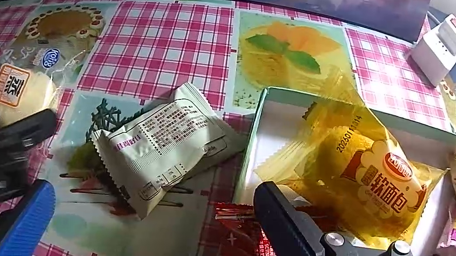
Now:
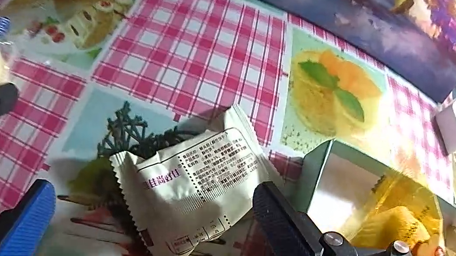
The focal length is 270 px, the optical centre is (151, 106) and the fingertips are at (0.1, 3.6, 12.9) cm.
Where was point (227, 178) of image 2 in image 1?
[178, 135]
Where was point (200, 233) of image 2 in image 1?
[160, 179]
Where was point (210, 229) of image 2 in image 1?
[168, 175]
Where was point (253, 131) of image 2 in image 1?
[205, 99]
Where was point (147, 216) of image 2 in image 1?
[121, 174]
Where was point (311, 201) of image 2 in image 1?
[253, 142]
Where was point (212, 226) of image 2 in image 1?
[170, 173]
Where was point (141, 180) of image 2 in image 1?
[112, 146]
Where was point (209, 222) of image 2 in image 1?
[167, 170]
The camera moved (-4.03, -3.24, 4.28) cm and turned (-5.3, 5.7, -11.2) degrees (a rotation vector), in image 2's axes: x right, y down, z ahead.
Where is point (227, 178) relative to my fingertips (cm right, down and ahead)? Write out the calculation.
Match in image 1: (178, 135)
Lens distortion: small
With the camera's turn undone = (178, 135) rotated by (5.3, -5.7, 11.2) degrees = (147, 112)
Shift in x = 147 - 227 = -80 px
Pixels from centre = 147 - 151 = -4 px
Depth = (focal length * move right - pixels from centre * move ahead) / shift = (270 * (-4.03) - (-4) * 4.28) / (-80) = (-1088.1 - (-17.12)) / (-80) = -1070.98 / (-80) = 13.4 cm
Right of the camera: about 4.0 cm
Down from the camera: about 3.8 cm
From the fingertips = (right, down, depth) - fingertips = (4.0, 3.8, 13.4) - (0.1, 3.6, 12.9) = (3.9, 0.2, 0.5) cm
Between the fingers? maybe
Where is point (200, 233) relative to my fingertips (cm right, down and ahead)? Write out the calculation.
Match in image 1: (160, 179)
Lens distortion: too large to triangulate
Depth by eye: about 11.6 cm
Right of the camera: about 2.3 cm
Down from the camera: about 6.0 cm
From the fingertips = (right, down, depth) - fingertips = (2.3, 6.0, 11.6) - (0.1, 3.6, 12.9) = (2.2, 2.4, -1.3) cm
Between the fingers? no
